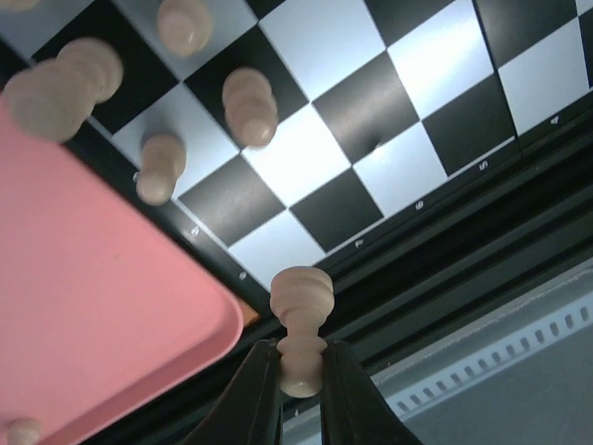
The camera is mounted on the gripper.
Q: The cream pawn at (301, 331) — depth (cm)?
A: 9 centimeters
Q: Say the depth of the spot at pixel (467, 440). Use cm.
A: 33 centimeters
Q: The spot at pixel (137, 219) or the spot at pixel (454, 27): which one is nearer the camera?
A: the spot at pixel (454, 27)
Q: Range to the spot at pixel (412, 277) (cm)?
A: 23 centimeters
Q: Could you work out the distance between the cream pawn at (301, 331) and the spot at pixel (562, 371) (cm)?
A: 31 centimeters
